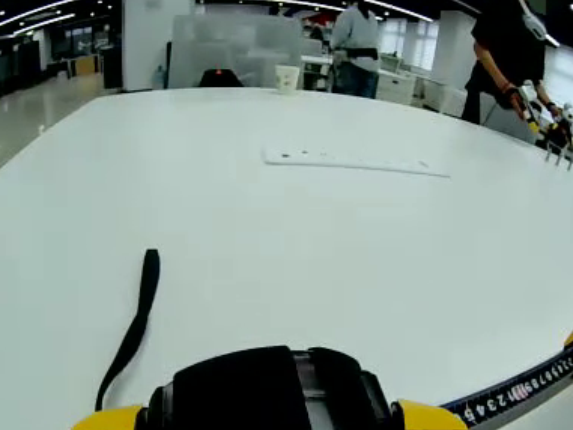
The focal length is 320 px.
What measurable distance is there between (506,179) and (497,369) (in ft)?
1.704

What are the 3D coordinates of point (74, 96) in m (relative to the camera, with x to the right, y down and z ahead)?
(-3.042, -1.864, 3.692)

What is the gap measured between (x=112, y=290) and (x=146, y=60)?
493.3cm

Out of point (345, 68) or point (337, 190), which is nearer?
point (337, 190)

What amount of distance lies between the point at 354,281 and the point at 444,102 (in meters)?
5.851

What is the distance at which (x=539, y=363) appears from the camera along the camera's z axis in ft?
0.569

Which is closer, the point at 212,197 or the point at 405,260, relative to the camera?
the point at 405,260

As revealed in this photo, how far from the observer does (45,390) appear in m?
0.126

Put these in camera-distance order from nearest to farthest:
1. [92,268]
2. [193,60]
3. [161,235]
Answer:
[92,268]
[161,235]
[193,60]

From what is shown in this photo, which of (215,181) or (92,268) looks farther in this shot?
(215,181)

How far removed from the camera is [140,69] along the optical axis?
4092 mm

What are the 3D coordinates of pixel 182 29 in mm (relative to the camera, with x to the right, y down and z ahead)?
(-334, -638, 899)

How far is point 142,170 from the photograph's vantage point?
0.371 metres

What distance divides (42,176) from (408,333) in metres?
0.480

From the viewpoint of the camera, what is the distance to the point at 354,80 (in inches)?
104.27

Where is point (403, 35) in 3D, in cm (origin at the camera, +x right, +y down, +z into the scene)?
(236.9, -375.4, 545.5)

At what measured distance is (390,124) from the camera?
72.4 cm

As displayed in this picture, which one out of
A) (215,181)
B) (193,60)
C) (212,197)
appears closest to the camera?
(212,197)

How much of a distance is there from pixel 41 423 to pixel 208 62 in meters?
1.050

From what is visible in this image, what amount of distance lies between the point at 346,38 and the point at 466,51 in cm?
399.4

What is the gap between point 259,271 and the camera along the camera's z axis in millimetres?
236

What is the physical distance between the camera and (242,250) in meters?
0.256

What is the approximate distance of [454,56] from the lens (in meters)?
4.975
